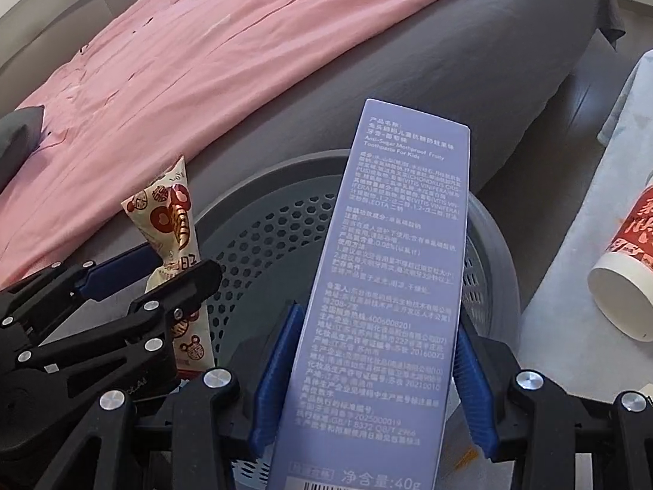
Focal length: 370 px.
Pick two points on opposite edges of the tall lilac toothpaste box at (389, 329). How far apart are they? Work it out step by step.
Actual size ≈ 4.3 cm
Opposite edges: (307, 312), (454, 343)
Size in the image = √((454 − 307)² + (343 − 312)²) = 150 px
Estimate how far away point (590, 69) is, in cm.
107.7
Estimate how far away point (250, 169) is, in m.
0.323
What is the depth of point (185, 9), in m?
0.865
